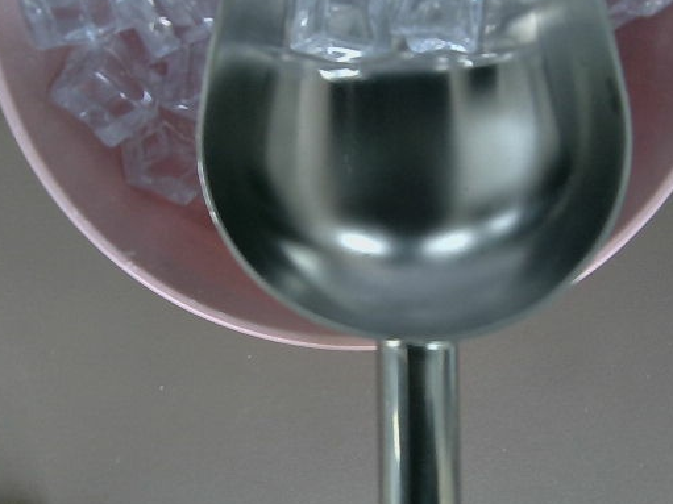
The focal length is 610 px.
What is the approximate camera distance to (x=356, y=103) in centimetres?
14.5

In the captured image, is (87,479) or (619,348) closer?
(619,348)

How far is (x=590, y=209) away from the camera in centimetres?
14.1

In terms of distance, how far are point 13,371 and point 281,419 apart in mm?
119

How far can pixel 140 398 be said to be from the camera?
27.0 centimetres

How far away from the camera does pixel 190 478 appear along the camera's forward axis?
271 millimetres

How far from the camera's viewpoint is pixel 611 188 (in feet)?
0.461

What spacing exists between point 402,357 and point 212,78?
0.080m

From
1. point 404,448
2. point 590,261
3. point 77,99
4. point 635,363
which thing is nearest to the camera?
point 404,448

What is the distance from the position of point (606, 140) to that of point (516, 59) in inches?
1.14

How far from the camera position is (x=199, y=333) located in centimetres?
26.6

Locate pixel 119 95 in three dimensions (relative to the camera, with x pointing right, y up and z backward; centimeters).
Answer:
(-6.8, 4.9, -19.2)

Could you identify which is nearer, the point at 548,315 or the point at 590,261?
the point at 590,261

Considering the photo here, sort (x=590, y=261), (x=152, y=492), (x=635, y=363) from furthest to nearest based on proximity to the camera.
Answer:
1. (x=152, y=492)
2. (x=635, y=363)
3. (x=590, y=261)

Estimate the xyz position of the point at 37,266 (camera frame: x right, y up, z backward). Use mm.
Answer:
(-129, -6, -269)

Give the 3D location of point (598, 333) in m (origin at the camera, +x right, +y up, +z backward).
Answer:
(0.110, -0.034, -0.251)

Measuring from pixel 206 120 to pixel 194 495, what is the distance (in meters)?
0.190

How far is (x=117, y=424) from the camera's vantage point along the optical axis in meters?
0.271

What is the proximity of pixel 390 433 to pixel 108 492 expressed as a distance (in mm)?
205

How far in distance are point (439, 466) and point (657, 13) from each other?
0.147m

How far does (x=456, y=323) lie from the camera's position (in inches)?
5.23

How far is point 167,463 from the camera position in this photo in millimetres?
271

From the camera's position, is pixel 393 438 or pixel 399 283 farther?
pixel 399 283
